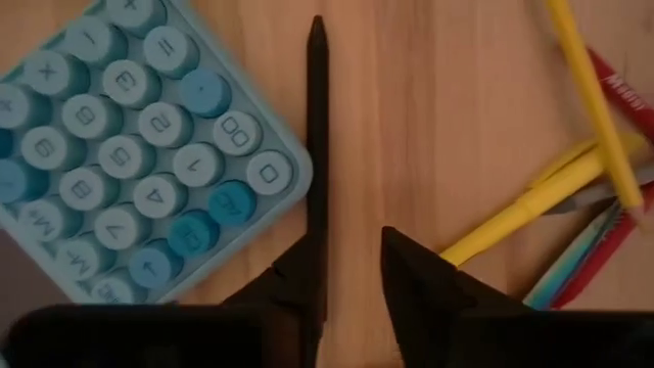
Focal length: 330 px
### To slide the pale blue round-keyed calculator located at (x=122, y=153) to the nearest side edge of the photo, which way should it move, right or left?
left

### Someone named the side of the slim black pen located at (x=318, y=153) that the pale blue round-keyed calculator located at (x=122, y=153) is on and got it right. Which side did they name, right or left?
left

